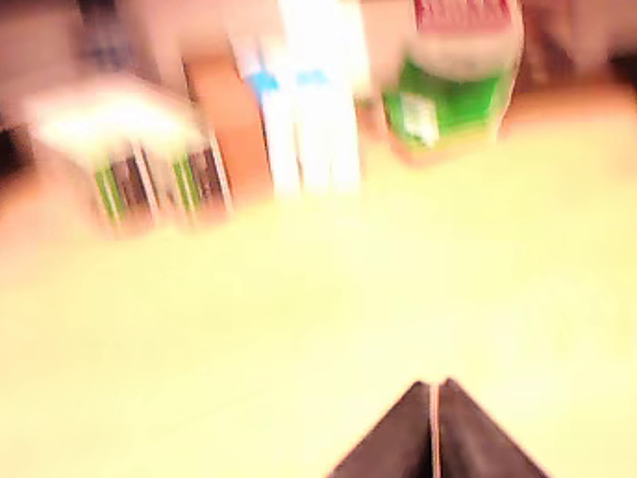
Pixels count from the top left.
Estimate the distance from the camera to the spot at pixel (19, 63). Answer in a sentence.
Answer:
The range from the camera to the spot at pixel (19, 63) is 0.597 meters.
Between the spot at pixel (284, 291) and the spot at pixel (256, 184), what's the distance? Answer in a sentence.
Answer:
The actual distance between the spot at pixel (284, 291) and the spot at pixel (256, 184) is close to 0.124 meters.
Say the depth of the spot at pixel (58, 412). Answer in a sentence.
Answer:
The spot at pixel (58, 412) is at a depth of 0.358 meters.
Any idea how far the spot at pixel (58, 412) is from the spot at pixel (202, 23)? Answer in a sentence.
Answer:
The distance separating the spot at pixel (58, 412) and the spot at pixel (202, 23) is roughly 0.340 meters.
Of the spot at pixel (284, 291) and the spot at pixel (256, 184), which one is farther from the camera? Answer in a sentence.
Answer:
Between the spot at pixel (284, 291) and the spot at pixel (256, 184), the one that lies farther from the camera is the spot at pixel (256, 184).
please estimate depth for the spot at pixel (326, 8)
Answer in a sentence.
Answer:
Along the camera's viewing axis, the spot at pixel (326, 8) is 0.594 meters out.
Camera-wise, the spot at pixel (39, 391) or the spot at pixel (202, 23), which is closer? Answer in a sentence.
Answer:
The spot at pixel (39, 391) and the spot at pixel (202, 23) differ in depth, and the closer of them is the spot at pixel (39, 391).
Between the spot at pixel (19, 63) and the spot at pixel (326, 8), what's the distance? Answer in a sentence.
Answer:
distance from the spot at pixel (19, 63) to the spot at pixel (326, 8) is roughly 0.212 meters
